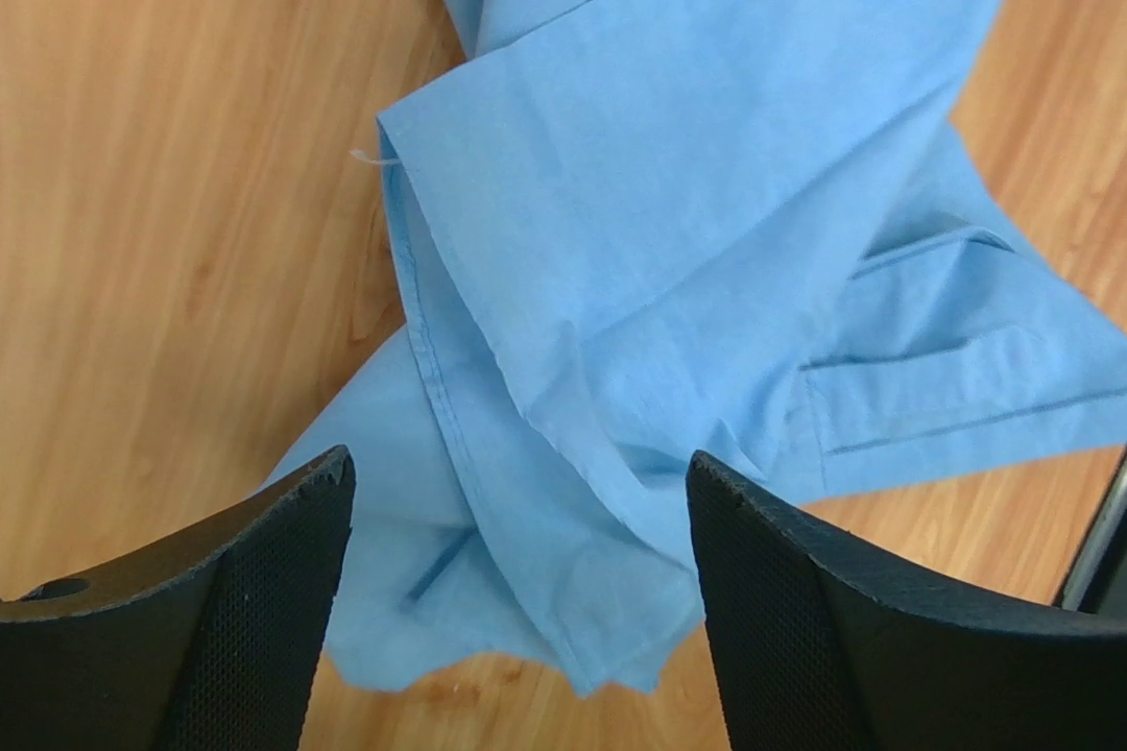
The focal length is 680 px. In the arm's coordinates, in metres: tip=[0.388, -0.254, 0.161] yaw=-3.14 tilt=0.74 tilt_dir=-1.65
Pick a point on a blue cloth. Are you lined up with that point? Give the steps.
Blue cloth: pixel (718, 267)
Going straight down, the gripper lands at: (502, 402)
Offset right in the image ≈ 0.080 m
Offset up in the image ≈ 0.048 m
Image right, in the arm's axes = (cos(yaw), sin(yaw)) = (cos(-3.14), sin(-3.14)) = (-1.000, -0.002)
Image up, in the arm's axes = (-sin(yaw), cos(yaw)) = (0.002, -1.000)
Move = offset right × image right + offset up × image up = 0.080 × (-1.000, -0.002) + 0.048 × (0.002, -1.000) = (-0.080, -0.048) m
Target = tip + move = (0.388, -0.254) + (-0.080, -0.048) = (0.308, -0.302) m
Length of the move = √((-0.080)² + (-0.048)²) = 0.093 m
Lined up (within 0.02 m)? 0.093 ≥ 0.02, so no
